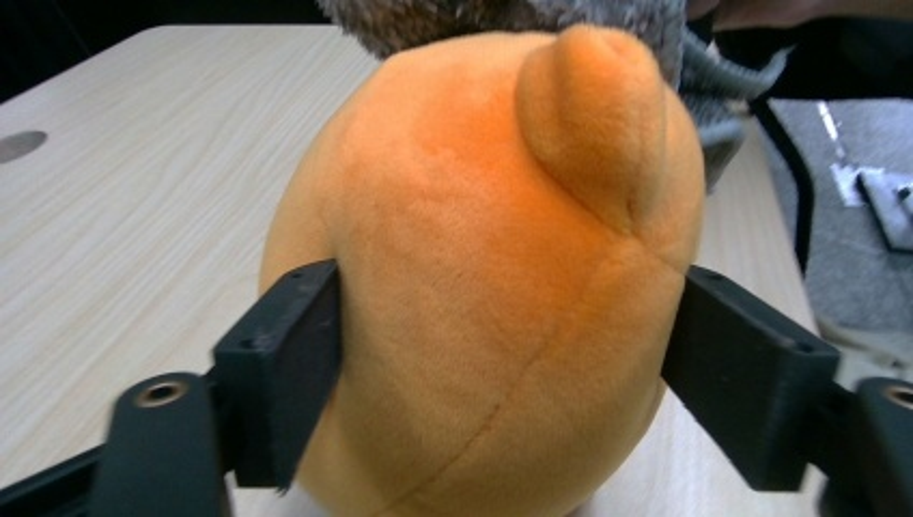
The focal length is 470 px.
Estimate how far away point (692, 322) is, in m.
0.08
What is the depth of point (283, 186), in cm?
28.2
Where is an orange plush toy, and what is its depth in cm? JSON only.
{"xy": [485, 283], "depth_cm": 7.3}
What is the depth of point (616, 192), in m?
0.07
